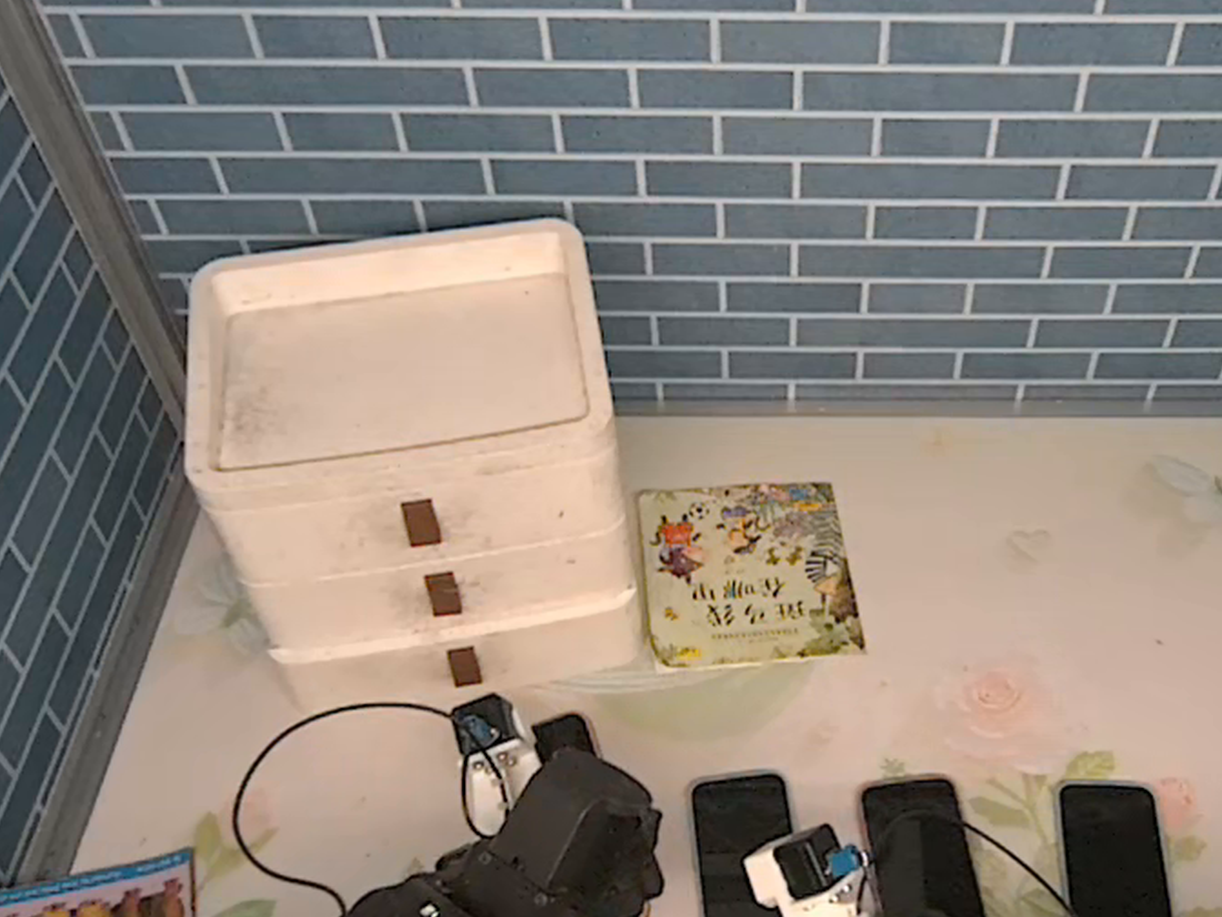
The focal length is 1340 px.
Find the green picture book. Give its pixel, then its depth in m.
(750, 572), 1.114 m
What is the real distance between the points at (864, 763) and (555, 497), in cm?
31.0
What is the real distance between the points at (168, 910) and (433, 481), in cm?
35.6
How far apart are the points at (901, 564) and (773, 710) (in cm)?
17.8
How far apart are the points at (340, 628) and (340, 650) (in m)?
0.017
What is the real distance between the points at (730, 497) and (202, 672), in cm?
44.8
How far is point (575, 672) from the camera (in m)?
1.024
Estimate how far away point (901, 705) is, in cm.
103.6
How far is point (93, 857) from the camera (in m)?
0.954
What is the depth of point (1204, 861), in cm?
95.2
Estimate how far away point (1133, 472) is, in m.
1.200
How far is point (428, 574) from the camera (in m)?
0.931
